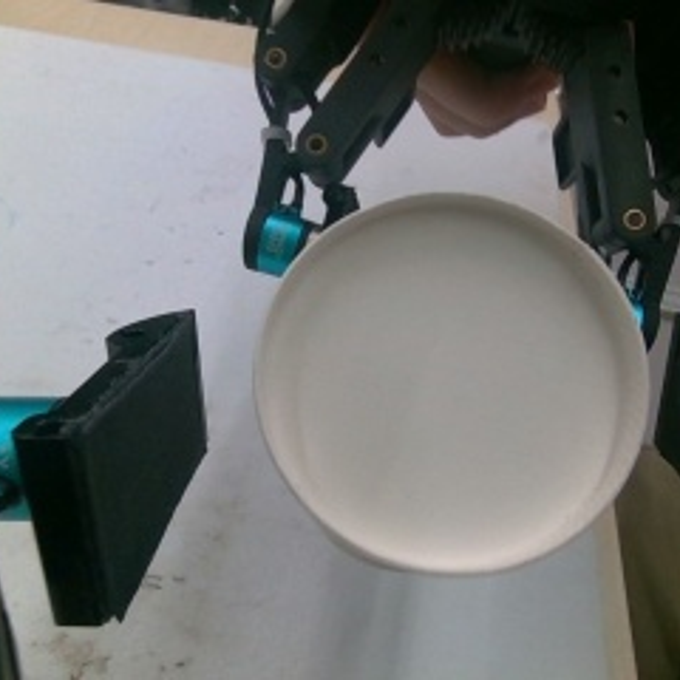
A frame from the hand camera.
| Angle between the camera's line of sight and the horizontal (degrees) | 49 deg |
